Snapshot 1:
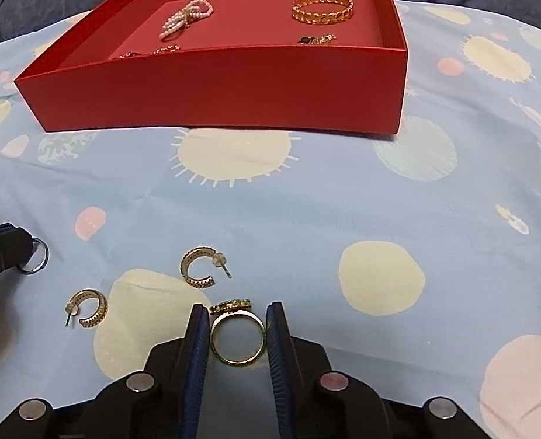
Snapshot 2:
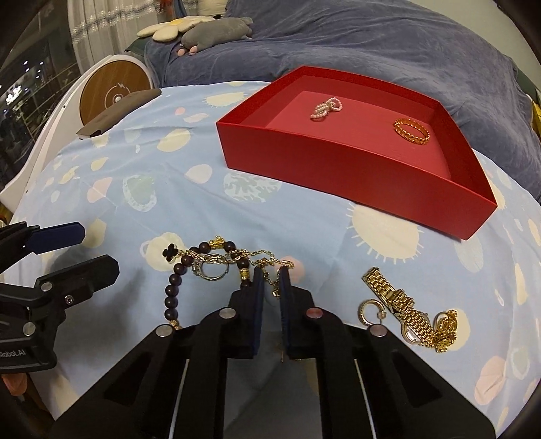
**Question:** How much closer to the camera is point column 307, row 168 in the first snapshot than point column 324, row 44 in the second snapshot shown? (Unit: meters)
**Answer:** 0.560

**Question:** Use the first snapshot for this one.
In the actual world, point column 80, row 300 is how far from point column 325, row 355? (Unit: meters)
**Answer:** 0.107

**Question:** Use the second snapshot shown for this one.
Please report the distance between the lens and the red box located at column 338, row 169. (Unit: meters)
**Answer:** 0.140

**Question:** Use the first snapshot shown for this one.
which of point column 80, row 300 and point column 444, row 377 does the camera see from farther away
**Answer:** point column 80, row 300

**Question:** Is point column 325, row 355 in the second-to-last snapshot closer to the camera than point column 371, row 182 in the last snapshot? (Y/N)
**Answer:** Y.

